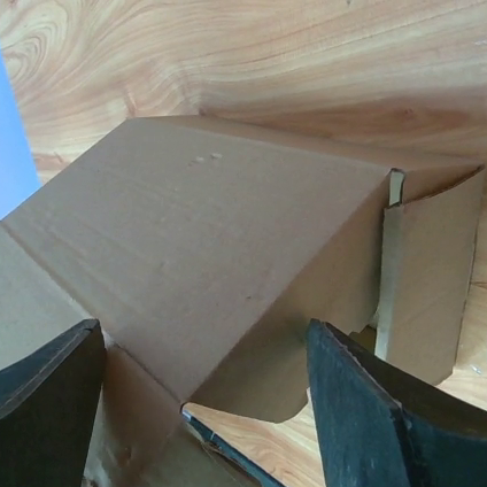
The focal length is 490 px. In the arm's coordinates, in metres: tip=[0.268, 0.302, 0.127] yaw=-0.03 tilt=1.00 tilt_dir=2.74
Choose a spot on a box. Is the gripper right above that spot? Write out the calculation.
Box: at (208, 234)
Going straight down, the gripper lands at: (185, 331)
Offset right in the image ≈ -0.022 m (measured parallel to the ground, though from here the point appears right of the landing spot)
Offset up in the image ≈ 0.016 m
Image right, in the arm's axes = (cos(yaw), sin(yaw)) = (cos(-0.03), sin(-0.03)) = (1.000, -0.030)
Image up, in the arm's axes = (-sin(yaw), cos(yaw)) = (0.030, 1.000)
Move = offset right × image right + offset up × image up = -0.022 × (1.000, -0.030) + 0.016 × (0.030, 1.000) = (-0.022, 0.017) m
Goal = tip + move = (0.268, 0.302) + (-0.022, 0.017) = (0.246, 0.319) m
Length of the move = √((-0.022)² + 0.017²) = 0.028 m
Lined up (within 0.02 m)? 0.028 ≥ 0.02, so no
